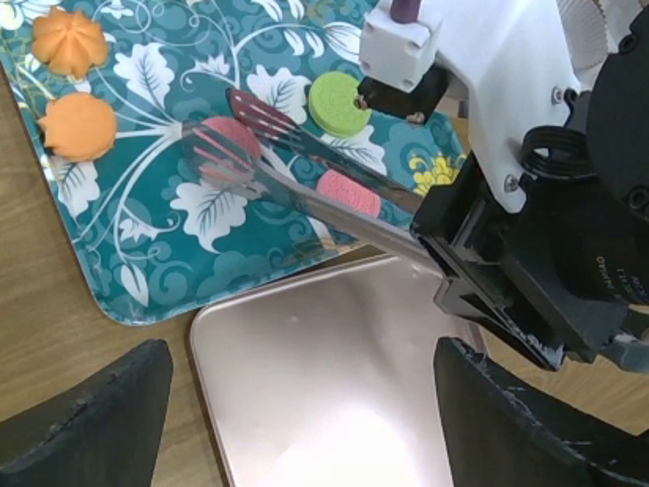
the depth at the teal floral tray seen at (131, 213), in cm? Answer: 34.8 cm
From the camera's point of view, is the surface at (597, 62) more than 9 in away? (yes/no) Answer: yes
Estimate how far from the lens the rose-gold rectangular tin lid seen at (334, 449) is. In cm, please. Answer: 35.7 cm
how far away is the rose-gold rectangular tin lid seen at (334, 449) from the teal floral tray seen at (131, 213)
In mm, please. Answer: 181 mm
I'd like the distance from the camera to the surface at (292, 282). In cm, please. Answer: 37.7 cm
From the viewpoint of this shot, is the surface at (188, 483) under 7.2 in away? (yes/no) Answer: no
